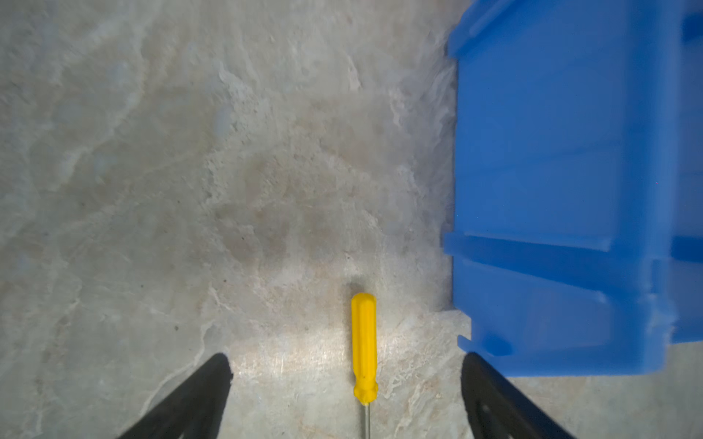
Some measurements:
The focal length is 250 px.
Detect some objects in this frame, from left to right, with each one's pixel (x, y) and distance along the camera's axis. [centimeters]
1. yellow screwdriver: [363, 305]; 16.2 cm
2. blue plastic bin: [575, 244]; 9.8 cm

